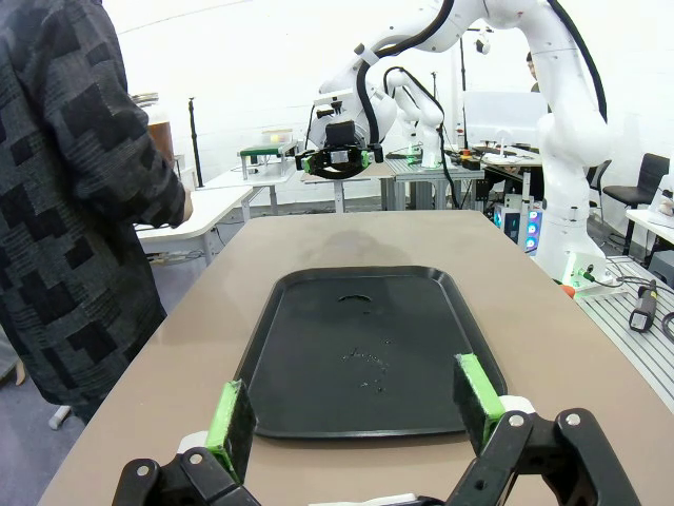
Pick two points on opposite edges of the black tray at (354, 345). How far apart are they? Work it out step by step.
Physical span: about 26.6 cm
Edge pixels: (245, 356), (488, 347)
Span in pixels = sqrt((488 - 245)^2 + (356 - 347)^2) = 243 px
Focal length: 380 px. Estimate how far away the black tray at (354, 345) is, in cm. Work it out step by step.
Depth = focal length * physical span / span in pixels = 380 * 26.6 / 243 = 41.6 cm
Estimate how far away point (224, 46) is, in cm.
310.1
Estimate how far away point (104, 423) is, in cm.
31.5
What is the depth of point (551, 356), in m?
0.378
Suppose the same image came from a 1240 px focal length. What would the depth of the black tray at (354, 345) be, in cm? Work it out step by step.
Depth = focal length * physical span / span in pixels = 1240 * 26.6 / 243 = 135.7 cm
